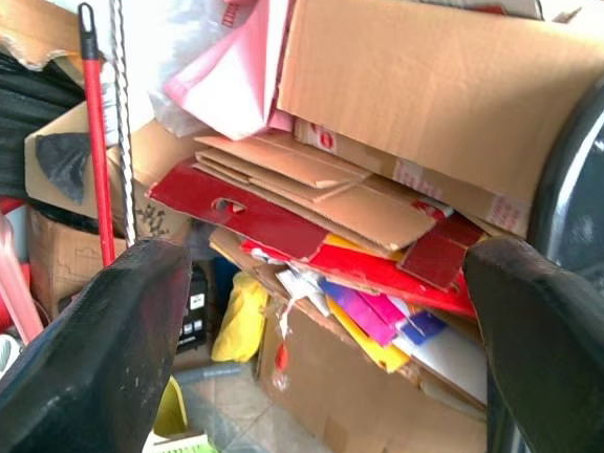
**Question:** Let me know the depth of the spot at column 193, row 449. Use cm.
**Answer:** Maybe 74.8 cm.

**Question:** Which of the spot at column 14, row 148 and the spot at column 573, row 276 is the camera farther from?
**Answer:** The spot at column 14, row 148 is further away.

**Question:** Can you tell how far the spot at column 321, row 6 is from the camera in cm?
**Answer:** Around 51.9 cm.

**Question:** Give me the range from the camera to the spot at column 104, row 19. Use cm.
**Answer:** About 68.3 cm from the camera.

